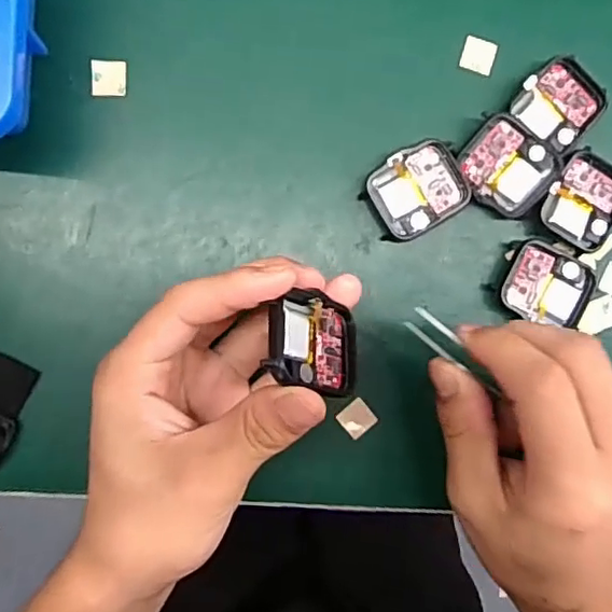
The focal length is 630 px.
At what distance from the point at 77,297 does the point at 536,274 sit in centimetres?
21.8

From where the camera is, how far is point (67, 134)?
0.962 feet

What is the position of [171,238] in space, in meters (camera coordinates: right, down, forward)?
(-0.064, -0.032, 0.300)

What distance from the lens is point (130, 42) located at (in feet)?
0.970

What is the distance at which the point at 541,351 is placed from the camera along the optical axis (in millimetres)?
232

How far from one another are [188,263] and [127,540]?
12.6 cm

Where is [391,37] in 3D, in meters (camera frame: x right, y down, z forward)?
(0.042, -0.130, 0.307)

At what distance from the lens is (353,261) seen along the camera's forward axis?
12.10 inches

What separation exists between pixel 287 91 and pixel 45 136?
0.375ft

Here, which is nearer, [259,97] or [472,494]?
[472,494]

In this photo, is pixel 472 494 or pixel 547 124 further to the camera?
pixel 547 124

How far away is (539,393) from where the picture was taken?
8.70 inches

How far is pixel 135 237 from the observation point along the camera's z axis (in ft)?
0.979

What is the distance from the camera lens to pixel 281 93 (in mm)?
303

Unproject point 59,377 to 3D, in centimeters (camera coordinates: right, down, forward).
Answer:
(-11.5, 3.3, 29.5)

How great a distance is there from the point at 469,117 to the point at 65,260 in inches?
8.06

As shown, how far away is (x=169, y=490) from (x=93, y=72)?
0.630 ft

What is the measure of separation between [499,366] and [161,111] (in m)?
0.191

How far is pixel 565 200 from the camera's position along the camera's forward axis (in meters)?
0.306

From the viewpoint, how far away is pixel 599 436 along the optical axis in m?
0.227
